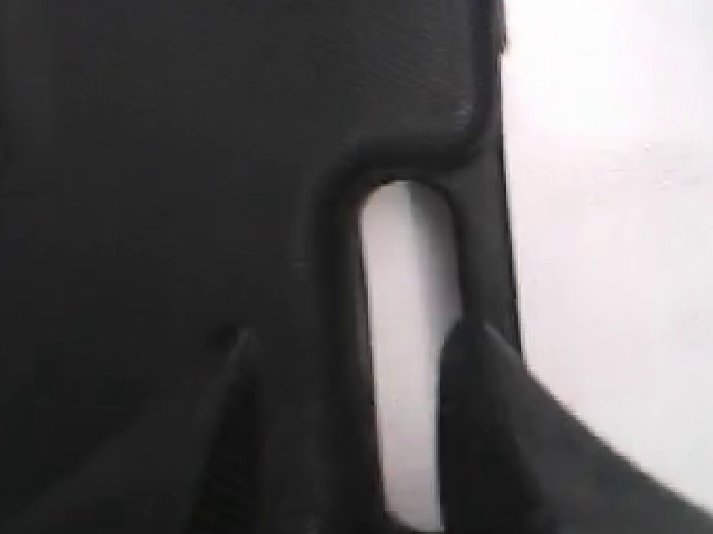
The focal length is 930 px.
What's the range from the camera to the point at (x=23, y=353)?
8.5 inches
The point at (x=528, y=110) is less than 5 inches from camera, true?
No
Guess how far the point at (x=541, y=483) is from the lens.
3.2 inches
